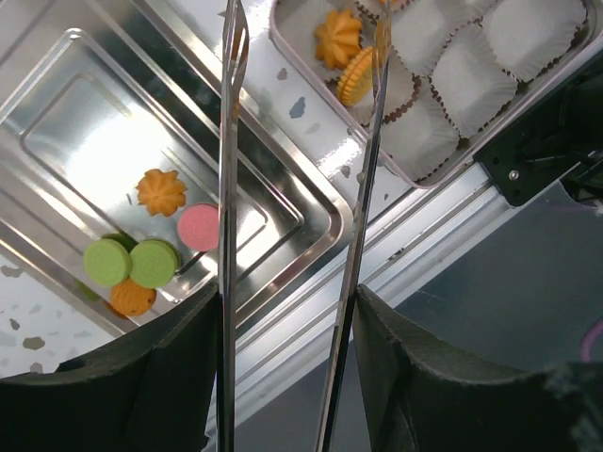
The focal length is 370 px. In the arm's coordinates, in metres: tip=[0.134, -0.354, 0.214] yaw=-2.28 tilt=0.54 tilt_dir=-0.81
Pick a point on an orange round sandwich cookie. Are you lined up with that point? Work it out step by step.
Orange round sandwich cookie: at (354, 84)
Spot straight below the gripper: (282, 191)
Gap right in the image: about 0.053 m
Gap up in the image: about 0.089 m
Image right, in the arm's axes = (cos(yaw), sin(yaw)) = (cos(-2.28), sin(-2.28)) = (-0.651, -0.759)
Image up, in the arm's axes = (-sin(yaw), cos(yaw)) = (0.759, -0.651)
Move = gap right * image right + gap up * image up = 0.053 * (-0.651, -0.759) + 0.089 * (0.759, -0.651) = (0.033, -0.098) m
Goal = tip + move = (0.134, -0.354) + (0.033, -0.098) = (0.167, -0.452) m
Distance to move = sqrt(0.033^2 + (-0.098)^2) = 0.103 m
Lined up (within 0.02 m)? 0.103 >= 0.02, so no
